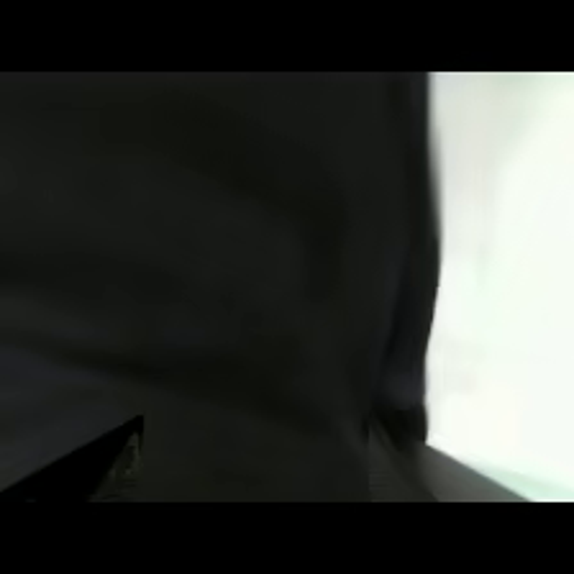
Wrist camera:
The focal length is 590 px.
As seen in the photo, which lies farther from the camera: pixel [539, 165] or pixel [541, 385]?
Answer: pixel [541, 385]
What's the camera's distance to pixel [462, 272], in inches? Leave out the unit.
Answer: 6.9
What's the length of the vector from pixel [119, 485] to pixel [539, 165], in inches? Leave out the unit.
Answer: 5.6
